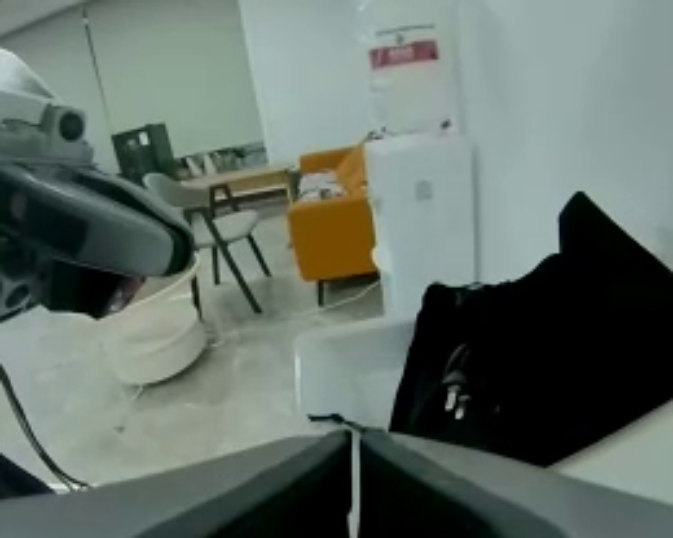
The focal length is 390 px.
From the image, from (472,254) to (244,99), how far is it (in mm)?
3370

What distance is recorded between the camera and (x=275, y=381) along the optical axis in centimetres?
155.8

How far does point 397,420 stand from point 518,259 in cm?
78.8

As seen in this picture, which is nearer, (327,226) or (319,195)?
(327,226)

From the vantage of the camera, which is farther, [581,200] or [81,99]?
[81,99]

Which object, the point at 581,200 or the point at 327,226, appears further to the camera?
the point at 327,226

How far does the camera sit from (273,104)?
365.4 cm

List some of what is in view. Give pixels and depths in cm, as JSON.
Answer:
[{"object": "bag", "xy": [570, 337], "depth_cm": 25.9}]

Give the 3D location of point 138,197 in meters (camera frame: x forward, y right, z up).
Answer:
(0.205, -0.111, 0.038)

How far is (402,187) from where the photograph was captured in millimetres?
1118

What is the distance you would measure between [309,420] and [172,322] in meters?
1.567

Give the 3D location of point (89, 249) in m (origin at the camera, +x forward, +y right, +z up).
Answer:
(0.163, -0.113, 0.007)

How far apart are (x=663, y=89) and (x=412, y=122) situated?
782 millimetres

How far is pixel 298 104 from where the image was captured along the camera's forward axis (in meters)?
3.642

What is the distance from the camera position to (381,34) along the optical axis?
974 mm

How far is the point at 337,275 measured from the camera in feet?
6.359

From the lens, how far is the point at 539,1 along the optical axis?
0.596 metres

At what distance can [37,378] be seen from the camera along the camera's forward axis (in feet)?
5.972
